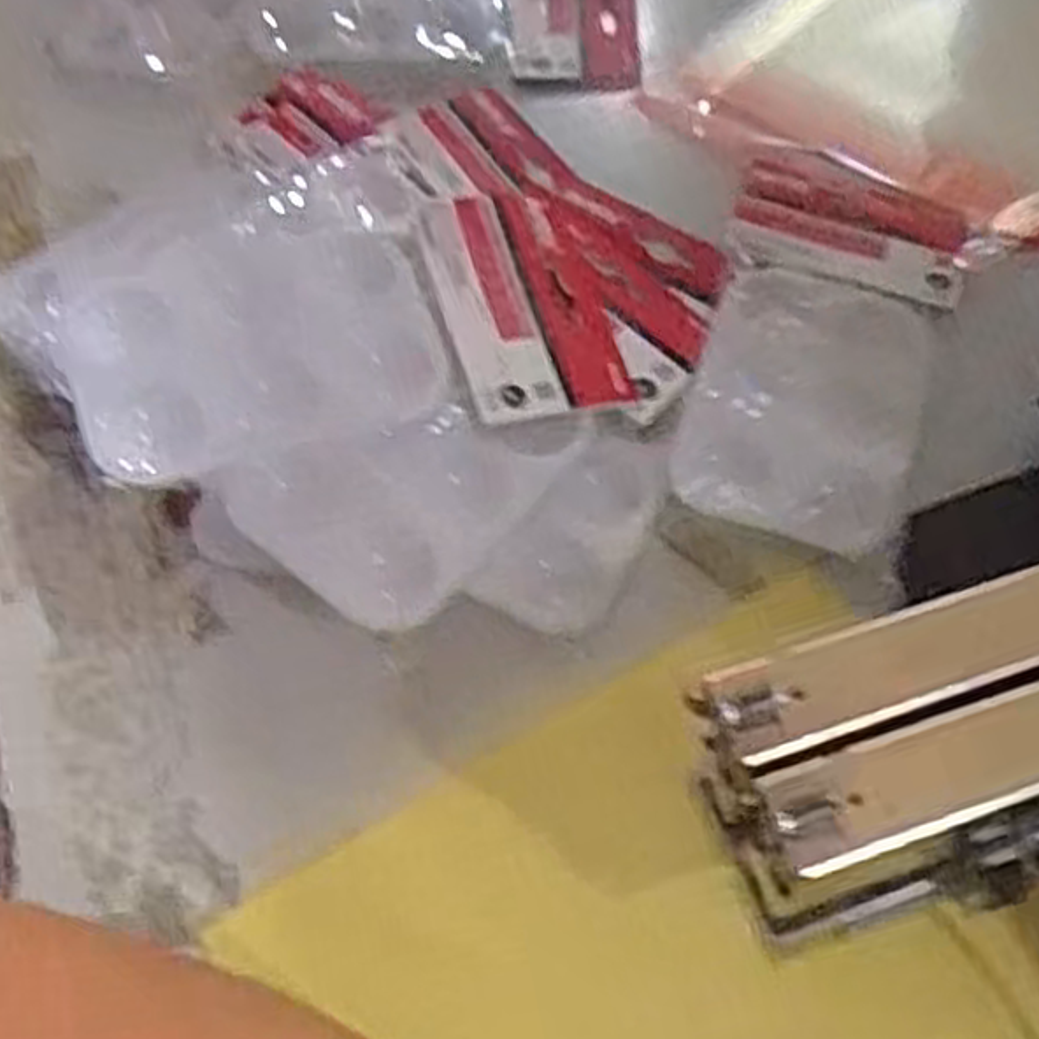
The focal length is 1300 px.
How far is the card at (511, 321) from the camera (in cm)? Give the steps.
Edge pixels: (477, 194), (556, 416)
Actual span ≈ 9.0 cm
Span in pixels = sqrt((556 - 477)^2 + (416 - 194)^2) = 236 px
Depth = focal length * actual span / span in pixels = 1300 * 9.0 / 236 = 49.6 cm
